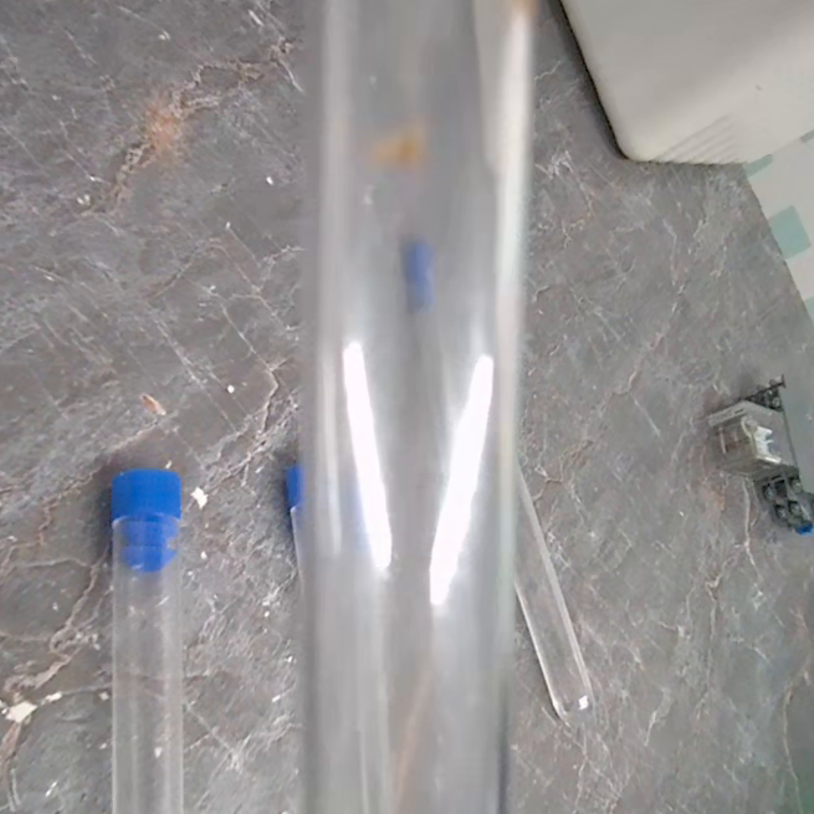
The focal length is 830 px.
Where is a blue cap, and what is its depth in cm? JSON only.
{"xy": [147, 493], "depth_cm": 19.5}
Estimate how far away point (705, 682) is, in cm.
34.0
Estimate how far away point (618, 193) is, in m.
0.41
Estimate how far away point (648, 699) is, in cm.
31.1
